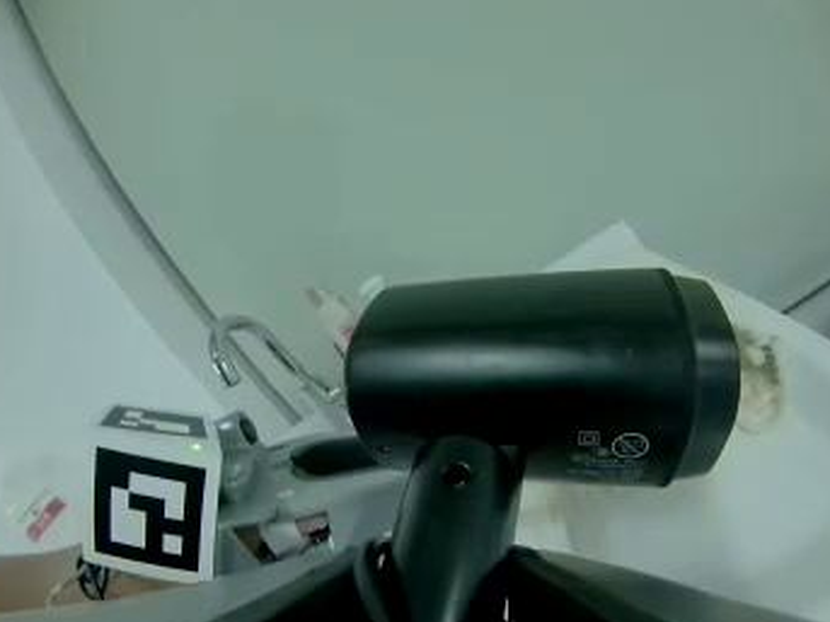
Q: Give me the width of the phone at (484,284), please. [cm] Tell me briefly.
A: The camera can't see the phone from here.
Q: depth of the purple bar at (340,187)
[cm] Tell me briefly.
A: This photo doesn't show any purple bar.
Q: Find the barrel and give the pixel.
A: (540,373)
